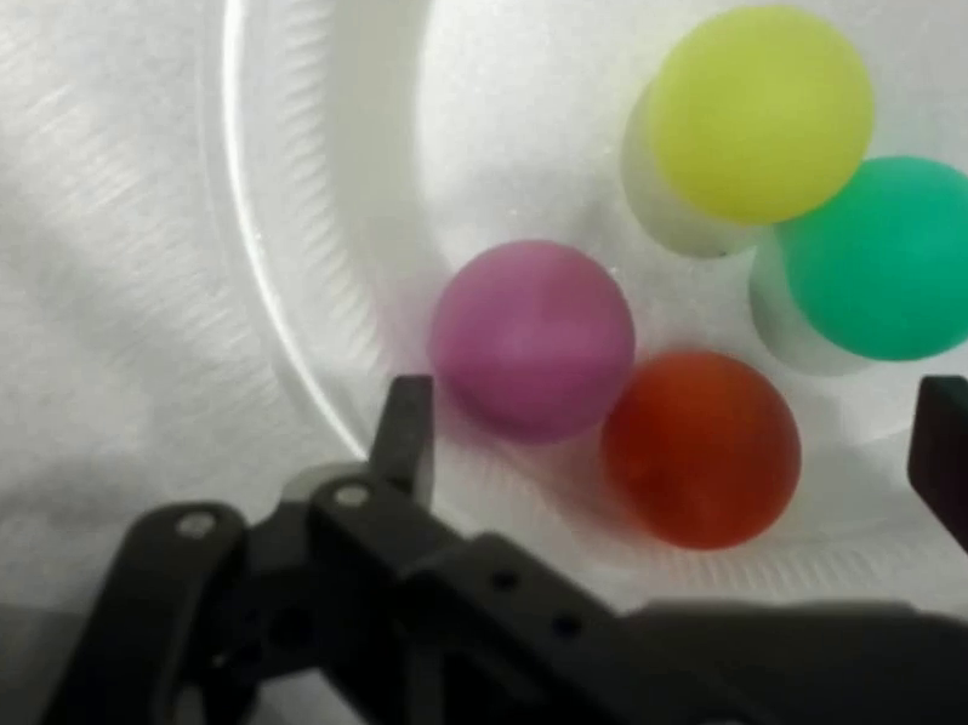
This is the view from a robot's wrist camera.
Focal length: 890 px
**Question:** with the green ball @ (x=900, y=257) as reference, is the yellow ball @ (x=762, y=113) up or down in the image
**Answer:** up

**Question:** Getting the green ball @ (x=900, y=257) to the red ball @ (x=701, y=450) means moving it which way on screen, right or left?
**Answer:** left

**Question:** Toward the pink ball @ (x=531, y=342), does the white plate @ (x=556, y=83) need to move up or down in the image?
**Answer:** down

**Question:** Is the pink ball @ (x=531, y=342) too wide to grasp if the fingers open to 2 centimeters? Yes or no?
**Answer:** yes

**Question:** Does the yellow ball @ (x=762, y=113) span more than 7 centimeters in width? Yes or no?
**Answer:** no

